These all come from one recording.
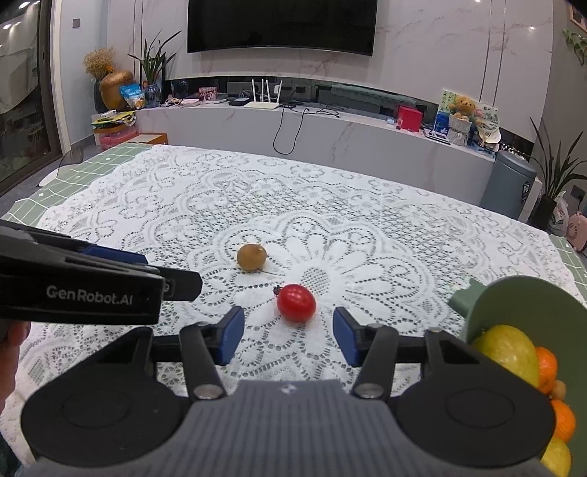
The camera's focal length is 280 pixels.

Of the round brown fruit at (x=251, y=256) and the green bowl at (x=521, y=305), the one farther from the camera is the round brown fruit.
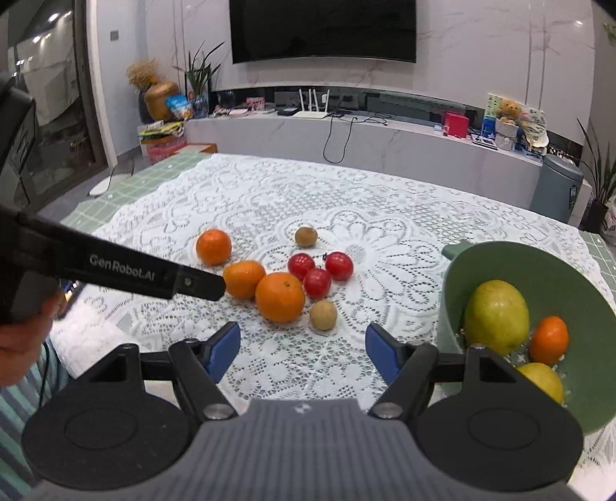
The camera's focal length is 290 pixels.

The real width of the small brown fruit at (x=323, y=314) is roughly 2.6 cm.
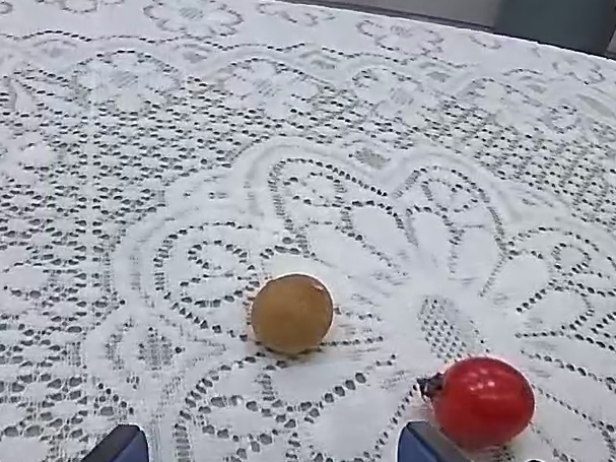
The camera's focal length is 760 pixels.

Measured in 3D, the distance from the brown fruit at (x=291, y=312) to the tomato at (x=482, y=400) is 6.8 cm.
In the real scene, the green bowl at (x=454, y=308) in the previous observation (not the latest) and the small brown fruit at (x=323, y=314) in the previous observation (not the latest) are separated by 11.8 cm, point to point.
